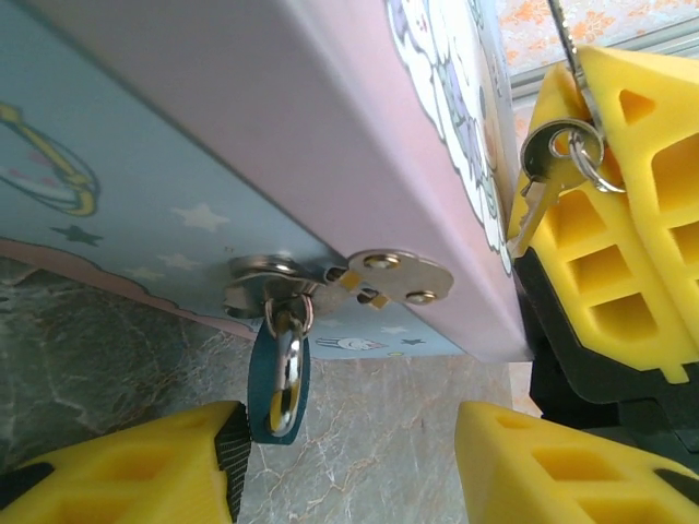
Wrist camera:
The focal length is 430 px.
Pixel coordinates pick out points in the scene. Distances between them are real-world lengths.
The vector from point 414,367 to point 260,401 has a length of 18 centimetres.
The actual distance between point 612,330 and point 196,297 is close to 9 centimetres.
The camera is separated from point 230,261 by 7 centimetres.
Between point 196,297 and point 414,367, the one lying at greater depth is point 414,367.
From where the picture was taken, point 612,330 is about 9 centimetres away.
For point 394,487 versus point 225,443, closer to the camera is point 225,443.
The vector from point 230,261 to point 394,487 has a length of 17 centimetres.
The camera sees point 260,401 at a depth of 8 centimetres.
